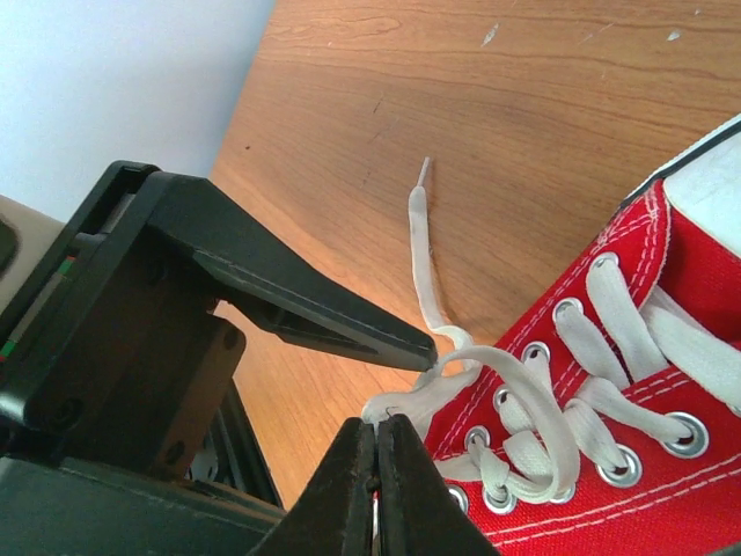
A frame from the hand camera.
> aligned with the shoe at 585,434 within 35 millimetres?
no
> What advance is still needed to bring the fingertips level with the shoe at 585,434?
0.015 metres
